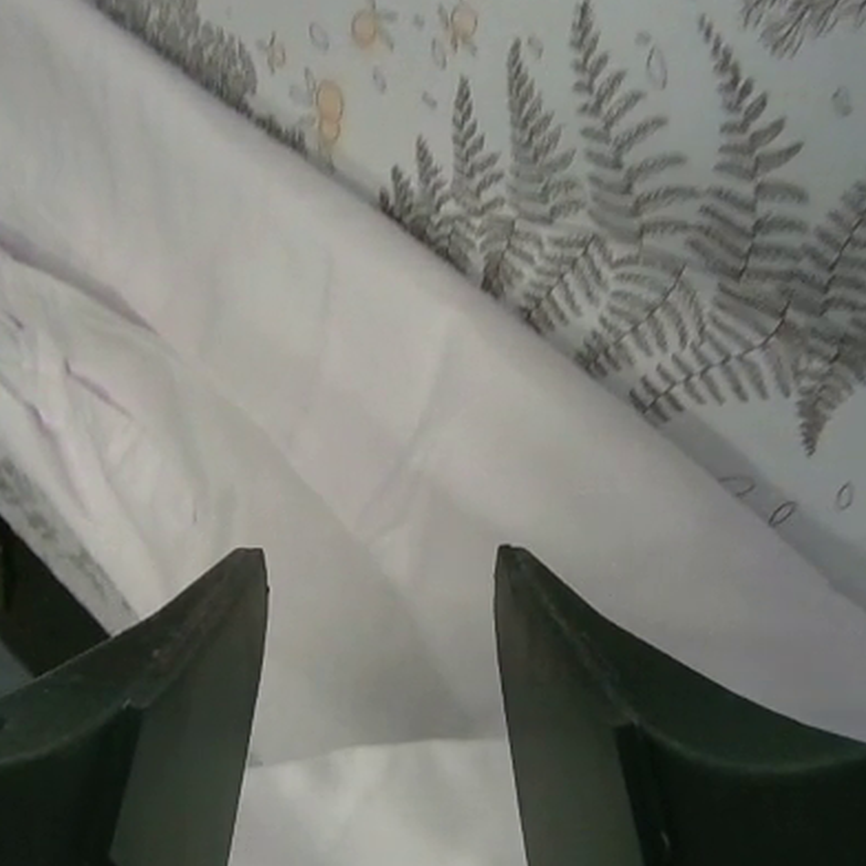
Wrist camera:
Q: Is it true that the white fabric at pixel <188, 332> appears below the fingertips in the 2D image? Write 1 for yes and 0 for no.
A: 0
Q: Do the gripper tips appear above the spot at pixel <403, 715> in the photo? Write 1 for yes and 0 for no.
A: 1
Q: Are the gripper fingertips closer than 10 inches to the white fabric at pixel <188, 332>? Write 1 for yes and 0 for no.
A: 1
